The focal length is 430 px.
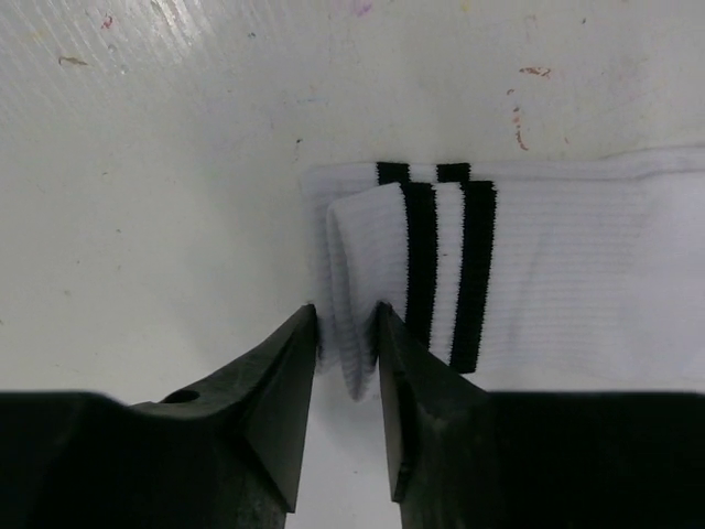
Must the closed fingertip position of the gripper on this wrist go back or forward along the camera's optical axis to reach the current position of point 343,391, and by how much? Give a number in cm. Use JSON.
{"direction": "forward", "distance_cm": 2.0}

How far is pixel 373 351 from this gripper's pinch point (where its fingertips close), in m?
0.018

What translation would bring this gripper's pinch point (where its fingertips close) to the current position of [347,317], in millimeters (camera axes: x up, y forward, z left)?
(-1, 0, -1)

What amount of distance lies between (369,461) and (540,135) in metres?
0.148

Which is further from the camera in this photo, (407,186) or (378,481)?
(378,481)

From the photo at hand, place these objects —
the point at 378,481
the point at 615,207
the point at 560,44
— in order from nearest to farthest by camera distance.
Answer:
1. the point at 560,44
2. the point at 615,207
3. the point at 378,481

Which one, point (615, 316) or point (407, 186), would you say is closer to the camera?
point (407, 186)

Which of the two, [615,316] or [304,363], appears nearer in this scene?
[304,363]

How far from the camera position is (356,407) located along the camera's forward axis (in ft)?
0.570

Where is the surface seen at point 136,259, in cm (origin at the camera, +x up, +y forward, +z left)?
(0.1, 13.9, 7.3)

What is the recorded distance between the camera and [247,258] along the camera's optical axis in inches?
5.57

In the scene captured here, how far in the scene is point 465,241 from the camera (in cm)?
14.0

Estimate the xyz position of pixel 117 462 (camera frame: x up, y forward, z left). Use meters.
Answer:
(-0.018, 0.038, 0.022)

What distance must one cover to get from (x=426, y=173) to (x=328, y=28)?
0.160 ft

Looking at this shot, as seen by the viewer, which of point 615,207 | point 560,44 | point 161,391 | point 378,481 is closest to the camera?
point 560,44

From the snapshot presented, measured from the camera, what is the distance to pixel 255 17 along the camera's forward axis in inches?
4.36

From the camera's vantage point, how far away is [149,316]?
14.9cm

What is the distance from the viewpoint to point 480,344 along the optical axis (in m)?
0.159

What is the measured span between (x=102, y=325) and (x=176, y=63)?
0.304ft

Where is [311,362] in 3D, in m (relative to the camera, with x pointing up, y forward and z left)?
(-0.032, 0.137, 0.016)

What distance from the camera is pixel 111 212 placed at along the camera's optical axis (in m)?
0.132

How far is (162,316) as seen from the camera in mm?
150

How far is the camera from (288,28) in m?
0.112

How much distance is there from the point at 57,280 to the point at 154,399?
0.187 ft

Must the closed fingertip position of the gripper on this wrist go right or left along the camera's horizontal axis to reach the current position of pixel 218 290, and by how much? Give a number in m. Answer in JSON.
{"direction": "left", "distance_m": 0.043}

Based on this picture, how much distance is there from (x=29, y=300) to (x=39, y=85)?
7.2 centimetres
